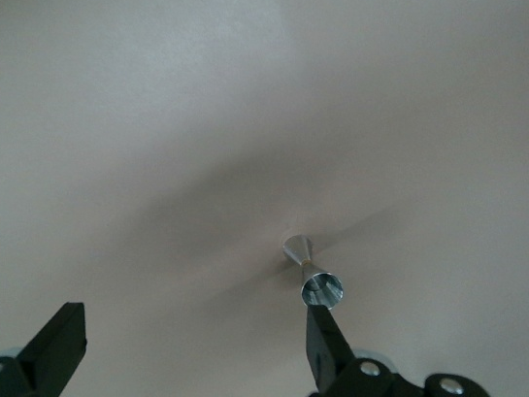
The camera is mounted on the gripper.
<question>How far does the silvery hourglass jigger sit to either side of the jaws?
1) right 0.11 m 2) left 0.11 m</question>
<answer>1</answer>
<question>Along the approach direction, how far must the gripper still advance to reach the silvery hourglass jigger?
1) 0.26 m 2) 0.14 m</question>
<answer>1</answer>
